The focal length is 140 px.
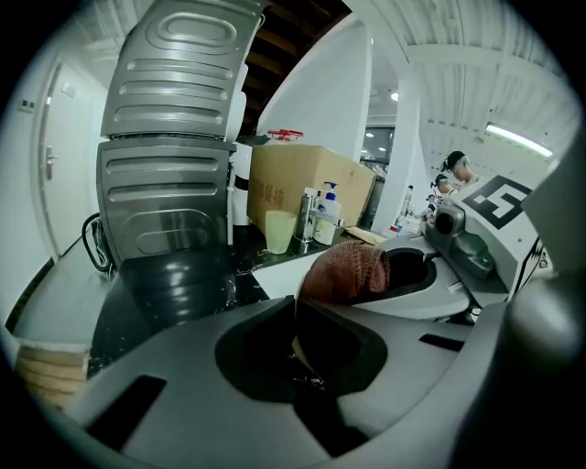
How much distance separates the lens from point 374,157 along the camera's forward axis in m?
4.68

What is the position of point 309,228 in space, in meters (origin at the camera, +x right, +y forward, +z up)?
(0.050, 0.443, 0.011)

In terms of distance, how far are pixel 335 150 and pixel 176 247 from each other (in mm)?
1191

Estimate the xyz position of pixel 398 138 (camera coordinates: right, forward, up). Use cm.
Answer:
(121.8, 118.8, 107.9)

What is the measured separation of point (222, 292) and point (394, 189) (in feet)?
5.96

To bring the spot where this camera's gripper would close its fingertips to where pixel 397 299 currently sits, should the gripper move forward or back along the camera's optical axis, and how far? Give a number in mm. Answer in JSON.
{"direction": "back", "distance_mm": 33}

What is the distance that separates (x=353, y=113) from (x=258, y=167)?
0.83 metres

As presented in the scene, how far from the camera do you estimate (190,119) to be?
32.9cm

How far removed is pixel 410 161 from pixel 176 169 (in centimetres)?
194.5

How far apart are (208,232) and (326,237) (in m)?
0.48

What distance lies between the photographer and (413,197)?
11.478ft

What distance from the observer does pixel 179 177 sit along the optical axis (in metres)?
0.39

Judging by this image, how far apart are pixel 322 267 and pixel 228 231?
1.952 ft

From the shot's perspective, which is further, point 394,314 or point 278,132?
point 278,132

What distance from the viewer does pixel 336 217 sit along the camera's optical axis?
348mm

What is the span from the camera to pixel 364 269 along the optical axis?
0.09 metres

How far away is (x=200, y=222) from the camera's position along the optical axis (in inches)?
19.76

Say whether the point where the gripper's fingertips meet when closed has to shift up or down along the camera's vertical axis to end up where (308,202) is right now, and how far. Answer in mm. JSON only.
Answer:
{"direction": "up", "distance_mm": 140}

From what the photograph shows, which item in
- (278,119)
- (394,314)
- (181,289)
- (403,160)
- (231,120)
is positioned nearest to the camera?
(394,314)

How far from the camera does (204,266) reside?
0.26 meters

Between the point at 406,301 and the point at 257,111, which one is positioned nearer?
the point at 406,301

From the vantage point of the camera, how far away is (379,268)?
0.09m

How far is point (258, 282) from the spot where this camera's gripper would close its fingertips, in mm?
168

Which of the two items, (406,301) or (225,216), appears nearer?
(406,301)

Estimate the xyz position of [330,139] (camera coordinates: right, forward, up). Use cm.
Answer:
(30.0, 99.3, 75.7)

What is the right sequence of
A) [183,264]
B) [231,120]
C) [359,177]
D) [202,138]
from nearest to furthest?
1. [183,264]
2. [202,138]
3. [231,120]
4. [359,177]

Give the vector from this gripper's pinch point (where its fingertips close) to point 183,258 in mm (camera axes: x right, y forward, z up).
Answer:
(-258, 154, -8)
